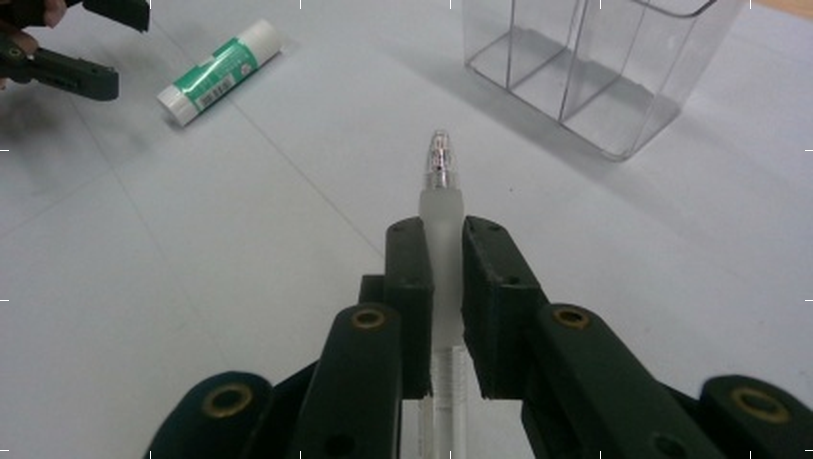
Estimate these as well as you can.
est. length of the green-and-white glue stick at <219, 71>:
97 mm.
